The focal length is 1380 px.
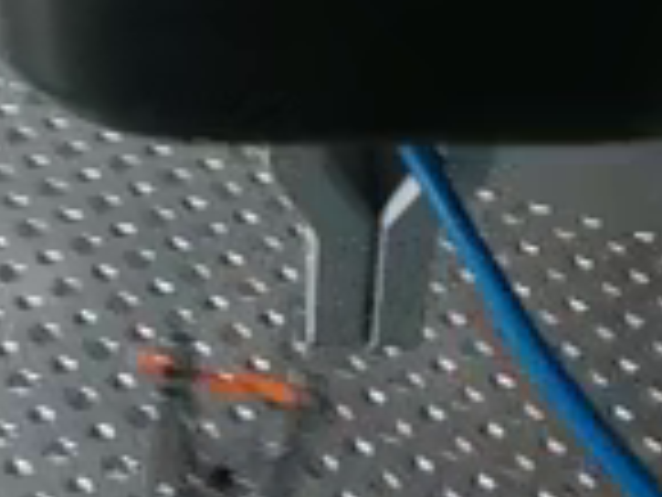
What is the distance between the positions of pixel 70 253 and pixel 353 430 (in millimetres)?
116

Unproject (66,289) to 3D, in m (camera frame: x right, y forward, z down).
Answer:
(-0.090, 0.468, 0.014)

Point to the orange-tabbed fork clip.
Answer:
(225, 389)

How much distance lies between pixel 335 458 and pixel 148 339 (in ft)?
0.244

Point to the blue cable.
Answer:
(582, 417)

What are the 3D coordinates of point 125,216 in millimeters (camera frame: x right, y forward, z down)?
(-73, 486, -11)

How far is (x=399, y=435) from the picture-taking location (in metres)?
0.451

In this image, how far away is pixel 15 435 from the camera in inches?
16.87

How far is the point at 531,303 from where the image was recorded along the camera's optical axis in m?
0.489

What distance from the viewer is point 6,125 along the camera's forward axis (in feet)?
1.656

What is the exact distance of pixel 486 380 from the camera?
18.31 inches

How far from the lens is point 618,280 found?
0.500 meters

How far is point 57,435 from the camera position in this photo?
1.413 feet

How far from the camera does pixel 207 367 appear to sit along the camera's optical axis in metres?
0.444
